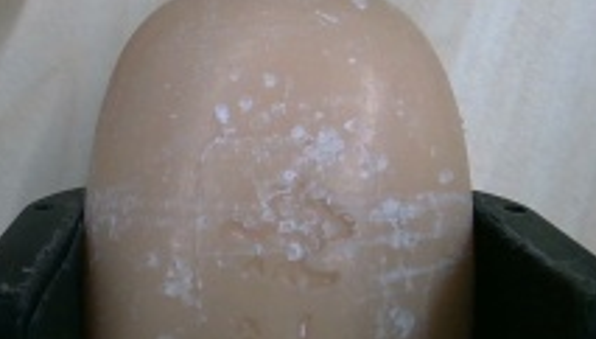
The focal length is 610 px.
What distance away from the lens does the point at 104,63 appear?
0.14 m

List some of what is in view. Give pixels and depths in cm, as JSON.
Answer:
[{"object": "peach-coloured oval soap bar", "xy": [275, 236], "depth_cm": 7.4}]

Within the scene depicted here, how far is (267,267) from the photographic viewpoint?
7.4 cm

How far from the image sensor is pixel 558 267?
0.08 m

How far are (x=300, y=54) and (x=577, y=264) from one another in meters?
0.04

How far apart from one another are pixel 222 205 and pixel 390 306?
2.5 centimetres

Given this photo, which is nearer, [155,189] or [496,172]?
[155,189]

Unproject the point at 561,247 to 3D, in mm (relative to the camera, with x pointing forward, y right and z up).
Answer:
(82, 33, -10)

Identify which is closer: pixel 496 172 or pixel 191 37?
pixel 191 37

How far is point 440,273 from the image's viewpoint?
82 mm

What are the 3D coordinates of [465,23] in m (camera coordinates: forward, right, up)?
(0.155, 0.040, 0.035)

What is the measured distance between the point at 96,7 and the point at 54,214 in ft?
0.25

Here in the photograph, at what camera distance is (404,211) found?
0.259 ft

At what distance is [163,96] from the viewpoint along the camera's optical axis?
78 millimetres

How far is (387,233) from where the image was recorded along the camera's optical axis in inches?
3.06

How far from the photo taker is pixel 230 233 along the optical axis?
0.07 m

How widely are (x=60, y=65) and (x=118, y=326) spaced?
8.5 centimetres
